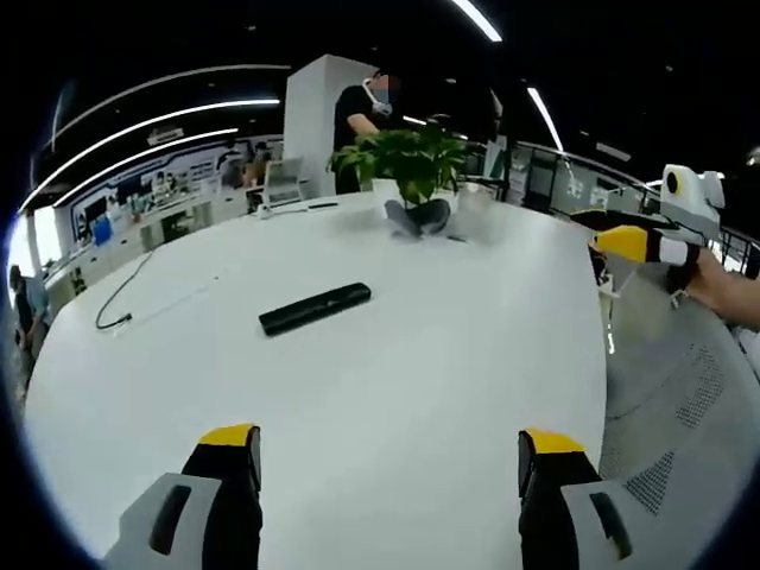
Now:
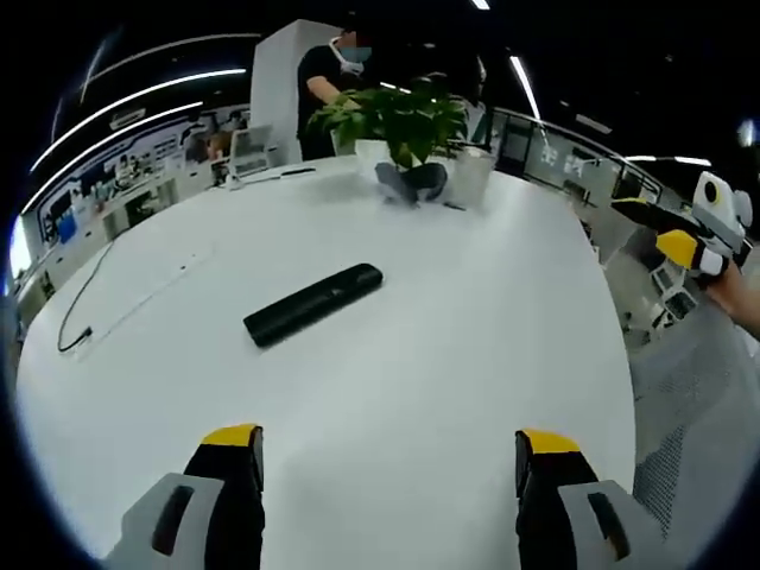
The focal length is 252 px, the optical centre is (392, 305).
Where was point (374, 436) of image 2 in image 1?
[336, 401]
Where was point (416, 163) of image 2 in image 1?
[422, 200]
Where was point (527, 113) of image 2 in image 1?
[551, 145]
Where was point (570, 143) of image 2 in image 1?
[594, 173]
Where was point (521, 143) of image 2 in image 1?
[546, 176]
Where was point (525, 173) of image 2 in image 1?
[551, 208]
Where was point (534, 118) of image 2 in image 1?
[558, 150]
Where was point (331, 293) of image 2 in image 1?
[327, 304]
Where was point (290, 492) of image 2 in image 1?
[264, 431]
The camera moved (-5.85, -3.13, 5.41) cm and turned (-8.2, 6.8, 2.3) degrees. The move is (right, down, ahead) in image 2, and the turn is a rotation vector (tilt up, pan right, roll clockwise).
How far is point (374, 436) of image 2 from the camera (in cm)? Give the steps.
Match in image 1: (336, 401)
Lens distortion: too large to triangulate
Estimated depth: about 15.2 cm
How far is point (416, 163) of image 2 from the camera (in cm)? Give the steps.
Match in image 1: (422, 200)
Lens distortion: too large to triangulate
Estimated depth: about 53.2 cm
